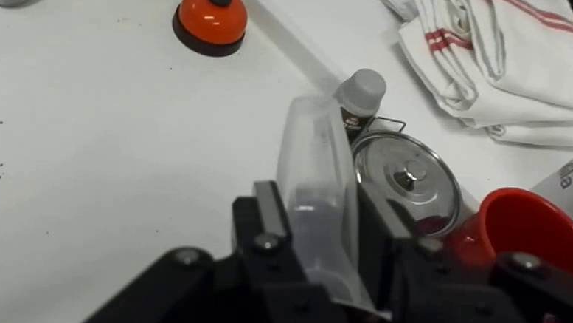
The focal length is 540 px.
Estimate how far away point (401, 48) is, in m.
0.595
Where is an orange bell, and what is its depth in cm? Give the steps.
Location: (211, 18)
Opposite edges: (178, 6), (244, 34)
Span in the image = √((244 - 178)² + (34 - 6)²) = 72 px
True span ≈ 6.5 cm
Distance from the camera = focal length × true span / span in the image = 540 × 6.5 / 72 = 48.8 cm
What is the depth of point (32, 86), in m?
0.434
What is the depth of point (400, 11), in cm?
60.7
